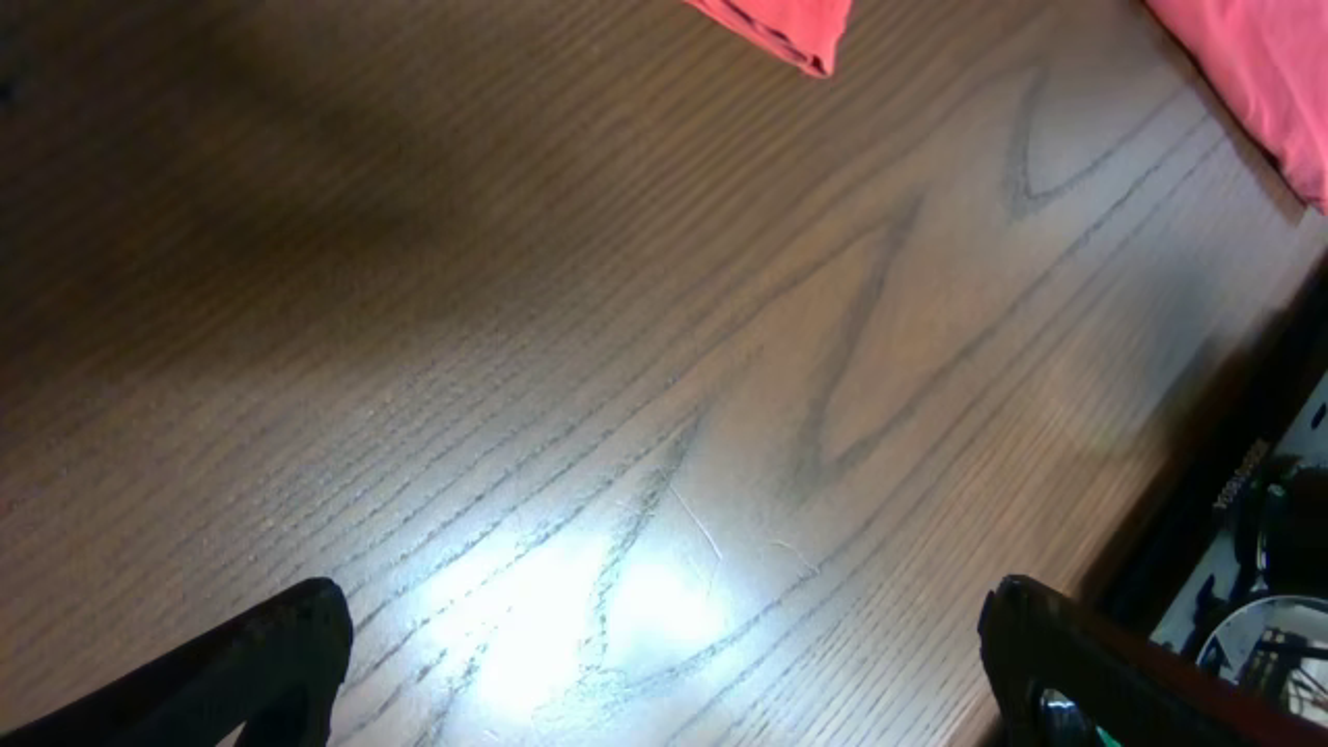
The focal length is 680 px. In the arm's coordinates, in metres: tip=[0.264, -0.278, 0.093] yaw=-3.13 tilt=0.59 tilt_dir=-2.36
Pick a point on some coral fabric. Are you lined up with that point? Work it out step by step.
Coral fabric: pixel (1256, 40)
Going straight down, the gripper lands at: (506, 475)
Gap right in the picture ~ 0.333 m
Gap up in the picture ~ 0.174 m
Picture right, in the arm's axes = (cos(yaw), sin(yaw)) = (cos(-3.13), sin(-3.13)) = (-1.000, -0.012)
Picture up, in the arm's axes = (-sin(yaw), cos(yaw)) = (0.012, -1.000)
Move = gap right * picture right + gap up * picture up = 0.333 * (-1.000, -0.012) + 0.174 * (0.012, -1.000) = (-0.331, -0.178) m
New position = tip + move = (0.264, -0.278) + (-0.331, -0.178) = (-0.067, -0.456) m
Distance to move = sqrt((-0.331)**2 + (-0.178)**2) = 0.376 m
Lined up (within 0.02 m)? 0.376 >= 0.02, so no
